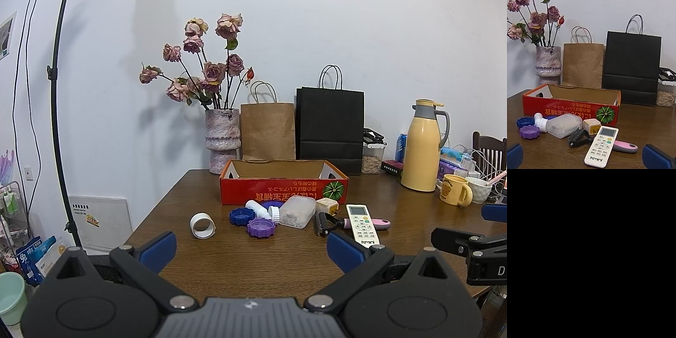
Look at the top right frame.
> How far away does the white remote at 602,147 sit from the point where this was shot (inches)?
15.7in
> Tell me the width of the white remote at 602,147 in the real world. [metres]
0.047m
